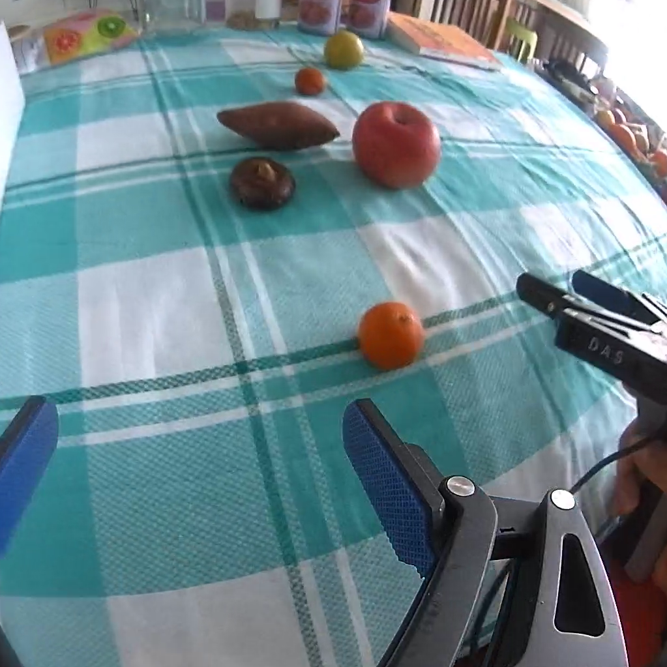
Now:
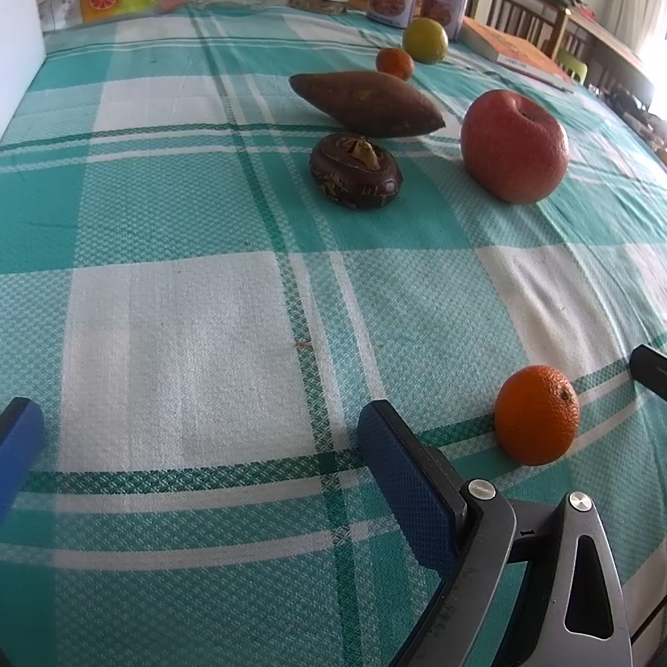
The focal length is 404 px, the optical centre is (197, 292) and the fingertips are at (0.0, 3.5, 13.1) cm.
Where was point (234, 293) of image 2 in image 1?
[180, 274]
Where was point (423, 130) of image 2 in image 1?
[322, 141]
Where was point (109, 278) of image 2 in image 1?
[101, 272]
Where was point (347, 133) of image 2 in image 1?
[258, 154]
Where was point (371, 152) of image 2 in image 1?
[270, 171]
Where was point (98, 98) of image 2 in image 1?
[75, 141]
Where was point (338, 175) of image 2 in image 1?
[247, 189]
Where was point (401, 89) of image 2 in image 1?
[301, 113]
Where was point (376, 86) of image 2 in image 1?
[281, 113]
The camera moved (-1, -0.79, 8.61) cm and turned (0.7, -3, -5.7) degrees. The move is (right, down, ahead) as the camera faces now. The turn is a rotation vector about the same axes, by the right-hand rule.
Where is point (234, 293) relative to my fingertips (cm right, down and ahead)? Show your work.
Same point in image 1: (180, 274)
Lens distortion: small
Without the rotation = (180, 274) rotated by (-0.7, 3, 5.7) degrees = (203, 278)
Disparity in x = 203 - 234 = -31 px
Pixels from centre = 203 - 197 = 6 px
Depth = (focal length * move right - pixels from centre * move ahead) / disparity = (404 * (-1) - 6 * 8.61) / (-31) = (-404 - 51.66) / (-31) = -455.66 / (-31) = 14.7 cm
Right of the camera = (x - centre x) * depth / focal length = (234 - 197) * 14.7 / 404 = 1.3 cm
Down from the camera = (y - centre y) * depth / focal length = (293 - 292) * 14.7 / 404 = 0.0 cm
From the fingertips = (right, down, depth) - fingertips = (1.3, 0.0, 14.7) - (0.0, 3.5, 13.1) = (1.3, -3.5, 1.6) cm
Between the fingers? no
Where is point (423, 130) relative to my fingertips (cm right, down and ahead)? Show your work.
Same point in image 1: (322, 141)
Lens distortion: too large to triangulate
Estimated depth: about 19.1 cm
Right of the camera: about 12.9 cm
Down from the camera: about -9.3 cm
From the fingertips = (right, down, depth) - fingertips = (12.9, -9.3, 19.1) - (0.0, 3.5, 13.1) = (12.9, -12.8, 6.0) cm
Between the fingers? no
